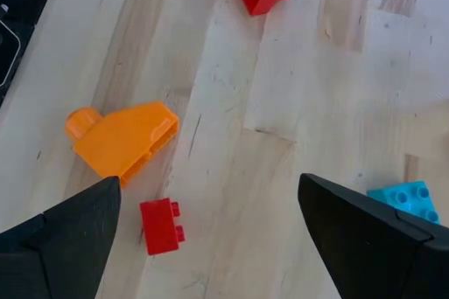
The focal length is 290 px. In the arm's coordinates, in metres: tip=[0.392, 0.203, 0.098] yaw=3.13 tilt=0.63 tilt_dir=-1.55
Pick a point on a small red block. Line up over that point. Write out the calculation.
Small red block: at (164, 234)
Where the gripper would land: (206, 206)
Offset right in the image ~ -0.028 m
Offset up in the image ~ -0.019 m
Image right, in the arm's axes = (cos(yaw), sin(yaw)) = (cos(3.13), sin(3.13)) = (-1.000, 0.012)
Image up, in the arm's axes = (-sin(yaw), cos(yaw)) = (-0.012, -1.000)
Move = offset right * image right + offset up * image up = -0.028 * (-1.000, 0.012) + (-0.019) * (-0.012, -1.000) = (0.028, 0.019) m
Goal = tip + move = (0.392, 0.203) + (0.028, 0.019) = (0.420, 0.222) m
Distance to move = sqrt(0.028**2 + 0.019**2) = 0.034 m
Lined up already (within 0.02 m)? 0.034 >= 0.02, so no
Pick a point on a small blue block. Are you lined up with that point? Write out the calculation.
Small blue block: at (407, 197)
Where the gripper would land: (206, 206)
Offset right in the image ~ 0.139 m
Offset up in the image ~ 0.005 m
Image right, in the arm's axes = (cos(yaw), sin(yaw)) = (cos(3.13), sin(3.13)) = (-1.000, 0.012)
Image up, in the arm's axes = (-sin(yaw), cos(yaw)) = (-0.012, -1.000)
Move = offset right * image right + offset up * image up = 0.139 * (-1.000, 0.012) + 0.005 * (-0.012, -1.000) = (-0.139, -0.003) m
Goal = tip + move = (0.392, 0.203) + (-0.139, -0.003) = (0.253, 0.200) m
Distance to move = sqrt((-0.139)**2 + (-0.003)**2) = 0.139 m
Lined up (within 0.02 m)? 0.139 >= 0.02, so no
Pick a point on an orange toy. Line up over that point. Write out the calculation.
Orange toy: at (119, 140)
Where the gripper would land: (206, 206)
Offset right in the image ~ -0.057 m
Offset up in the image ~ 0.039 m
Image right, in the arm's axes = (cos(yaw), sin(yaw)) = (cos(3.13), sin(3.13)) = (-1.000, 0.012)
Image up, in the arm's axes = (-sin(yaw), cos(yaw)) = (-0.012, -1.000)
Move = offset right * image right + offset up * image up = -0.057 * (-1.000, 0.012) + 0.039 * (-0.012, -1.000) = (0.057, -0.040) m
Goal = tip + move = (0.392, 0.203) + (0.057, -0.040) = (0.449, 0.163) m
Distance to move = sqrt(0.057**2 + (-0.040)**2) = 0.070 m
Lined up already (within 0.02 m)? 0.070 >= 0.02, so no
